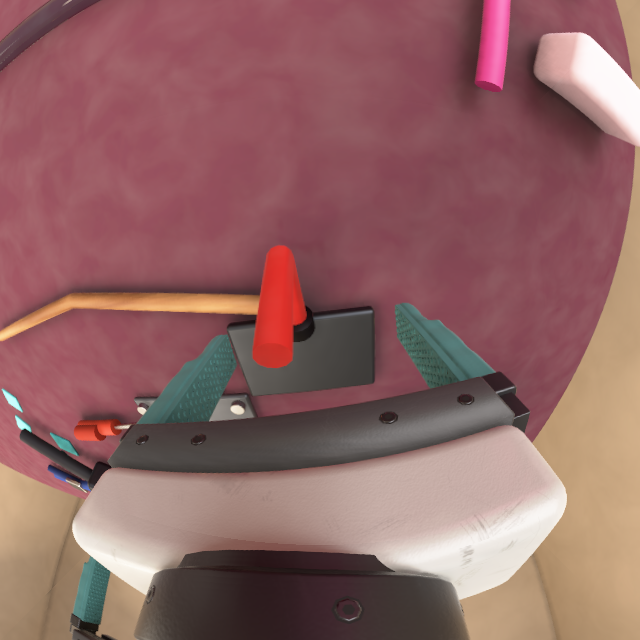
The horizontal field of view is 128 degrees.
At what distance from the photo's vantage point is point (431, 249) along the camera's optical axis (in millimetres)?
217

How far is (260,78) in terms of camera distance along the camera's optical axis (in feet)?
0.468

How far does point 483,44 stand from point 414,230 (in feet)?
0.523

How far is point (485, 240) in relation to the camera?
0.212 meters

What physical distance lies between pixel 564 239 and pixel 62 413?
2.466ft

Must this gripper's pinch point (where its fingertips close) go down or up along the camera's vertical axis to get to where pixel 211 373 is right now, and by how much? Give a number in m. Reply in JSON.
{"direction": "down", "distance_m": 0.019}

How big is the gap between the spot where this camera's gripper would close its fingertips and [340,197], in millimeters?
102

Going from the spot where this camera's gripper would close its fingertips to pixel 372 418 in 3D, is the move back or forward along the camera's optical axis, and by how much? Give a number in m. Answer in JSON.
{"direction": "back", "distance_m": 0.119}

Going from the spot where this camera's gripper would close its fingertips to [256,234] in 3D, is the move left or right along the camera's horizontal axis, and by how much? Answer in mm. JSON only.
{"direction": "left", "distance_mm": 43}

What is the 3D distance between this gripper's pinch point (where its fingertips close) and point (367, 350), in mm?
89

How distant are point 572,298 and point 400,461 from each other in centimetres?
35.0

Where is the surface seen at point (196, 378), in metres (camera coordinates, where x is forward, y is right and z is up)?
(0.131, -0.061, -0.029)

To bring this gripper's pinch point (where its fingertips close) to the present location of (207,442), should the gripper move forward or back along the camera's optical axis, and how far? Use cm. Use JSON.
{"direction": "back", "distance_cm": 11.9}

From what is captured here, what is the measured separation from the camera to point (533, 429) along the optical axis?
1.312 ft

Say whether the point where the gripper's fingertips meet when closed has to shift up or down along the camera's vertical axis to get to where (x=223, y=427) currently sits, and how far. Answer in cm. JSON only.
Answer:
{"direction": "down", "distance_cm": 1.9}

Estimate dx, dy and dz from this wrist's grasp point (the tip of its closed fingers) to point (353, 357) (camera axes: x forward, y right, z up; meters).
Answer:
(0.076, 0.036, -0.024)

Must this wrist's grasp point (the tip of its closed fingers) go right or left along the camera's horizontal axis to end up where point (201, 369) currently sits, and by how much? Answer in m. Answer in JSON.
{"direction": "left", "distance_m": 0.056}

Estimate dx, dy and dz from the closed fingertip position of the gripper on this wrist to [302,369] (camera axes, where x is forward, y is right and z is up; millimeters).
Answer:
(82, -12, -36)

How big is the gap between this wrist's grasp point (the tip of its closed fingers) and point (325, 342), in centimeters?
6.7

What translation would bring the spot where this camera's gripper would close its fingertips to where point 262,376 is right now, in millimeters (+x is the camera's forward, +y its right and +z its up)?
(86, -51, -44)
